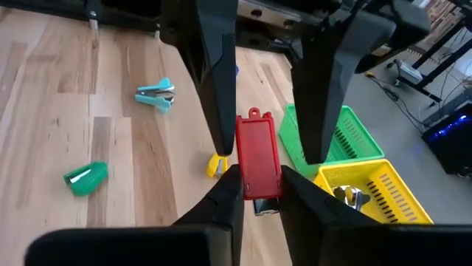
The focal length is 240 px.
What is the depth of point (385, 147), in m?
2.142
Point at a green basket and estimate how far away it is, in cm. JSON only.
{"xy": [355, 148], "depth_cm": 42.6}
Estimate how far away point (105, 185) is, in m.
0.259
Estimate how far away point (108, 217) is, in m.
0.241
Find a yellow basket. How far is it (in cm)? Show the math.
Position in the image: (394, 207)
Edge pixels: (337, 165), (429, 218)
Apparent size = sqrt((429 - 337)^2 + (218 - 165)^2) = 106 px
True size: about 15.0 cm
Depth = focal length * true size / apparent size = 240 * 15.0 / 106 = 34.0 cm
